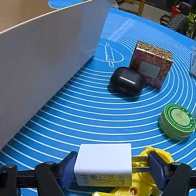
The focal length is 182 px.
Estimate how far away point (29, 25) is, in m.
0.100
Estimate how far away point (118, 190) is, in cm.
12.9
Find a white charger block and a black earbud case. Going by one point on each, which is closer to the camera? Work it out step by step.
White charger block: pixel (103, 168), depth ≈ 11.9 cm
Black earbud case: pixel (127, 81), depth ≈ 24.2 cm
Comparison: 11.9 < 24.2
Answer: white charger block
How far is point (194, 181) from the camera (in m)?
0.086
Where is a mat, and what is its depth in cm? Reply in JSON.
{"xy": [91, 113], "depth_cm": 21.7}
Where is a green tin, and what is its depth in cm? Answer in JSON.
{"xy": [178, 121], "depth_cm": 21.7}
